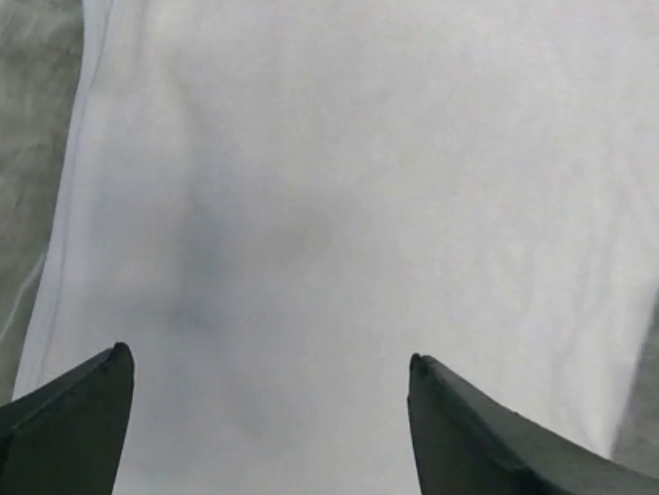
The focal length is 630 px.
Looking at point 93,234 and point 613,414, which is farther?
point 613,414

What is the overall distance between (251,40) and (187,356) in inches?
5.08

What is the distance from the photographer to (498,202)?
0.326 meters

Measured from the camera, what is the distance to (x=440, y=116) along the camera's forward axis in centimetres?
30.1

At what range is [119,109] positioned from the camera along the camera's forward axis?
0.230m

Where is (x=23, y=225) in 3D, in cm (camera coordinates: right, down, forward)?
(-11.0, -0.8, 21.9)

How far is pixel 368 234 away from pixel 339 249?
16 millimetres

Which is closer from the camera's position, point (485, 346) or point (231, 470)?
point (231, 470)

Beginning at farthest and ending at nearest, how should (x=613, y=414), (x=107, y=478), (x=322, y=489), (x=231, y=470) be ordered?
(x=613, y=414) > (x=322, y=489) > (x=231, y=470) > (x=107, y=478)

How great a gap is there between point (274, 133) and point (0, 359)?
137mm

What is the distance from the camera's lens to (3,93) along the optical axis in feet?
0.690

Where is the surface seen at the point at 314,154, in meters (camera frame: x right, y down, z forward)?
(-0.007, -0.039, 0.271)

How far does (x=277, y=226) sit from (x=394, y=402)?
0.357 ft

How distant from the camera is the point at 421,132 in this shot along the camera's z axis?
0.297 metres

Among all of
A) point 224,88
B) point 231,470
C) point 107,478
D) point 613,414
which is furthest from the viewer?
point 613,414

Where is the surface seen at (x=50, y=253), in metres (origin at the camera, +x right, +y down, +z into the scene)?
(-0.102, 0.002, 0.224)

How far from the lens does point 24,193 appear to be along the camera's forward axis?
0.714 ft

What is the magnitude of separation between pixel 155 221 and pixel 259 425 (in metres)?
0.102

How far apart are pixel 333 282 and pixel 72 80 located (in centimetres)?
13.4

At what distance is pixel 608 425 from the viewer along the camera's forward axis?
15.89 inches

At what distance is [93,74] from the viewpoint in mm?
224

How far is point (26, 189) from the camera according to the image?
0.218 meters

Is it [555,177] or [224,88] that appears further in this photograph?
[555,177]
